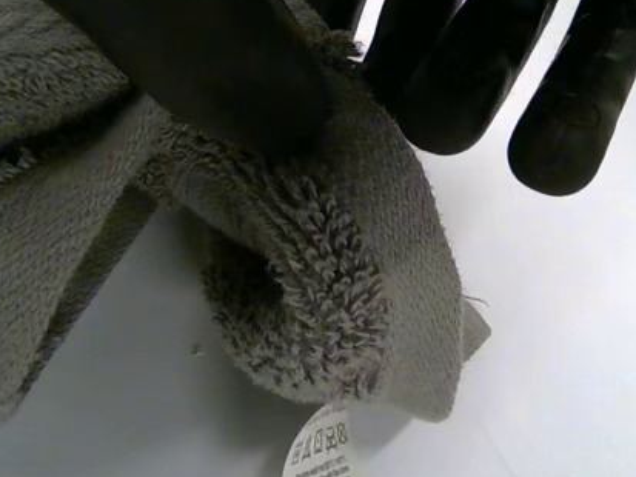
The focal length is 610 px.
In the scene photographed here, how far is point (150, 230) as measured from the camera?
0.565 feet

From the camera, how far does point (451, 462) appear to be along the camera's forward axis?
188mm

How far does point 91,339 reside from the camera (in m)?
0.157

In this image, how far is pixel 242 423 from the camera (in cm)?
16.4

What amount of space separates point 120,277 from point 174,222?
2.2cm

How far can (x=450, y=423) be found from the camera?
194mm

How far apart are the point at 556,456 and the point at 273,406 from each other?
10.6 centimetres

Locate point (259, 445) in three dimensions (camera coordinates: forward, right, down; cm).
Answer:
(16.4, -1.5, 5.4)

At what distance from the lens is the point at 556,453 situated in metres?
0.209

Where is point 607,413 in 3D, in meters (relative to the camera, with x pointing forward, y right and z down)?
(0.229, 0.111, 0.067)

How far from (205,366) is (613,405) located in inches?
6.38

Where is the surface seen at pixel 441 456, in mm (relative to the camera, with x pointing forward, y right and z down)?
(187, 38, 66)

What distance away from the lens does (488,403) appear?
0.205 meters

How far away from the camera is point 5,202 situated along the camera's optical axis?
112 mm

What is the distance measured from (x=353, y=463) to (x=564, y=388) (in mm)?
98

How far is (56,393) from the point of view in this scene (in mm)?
149
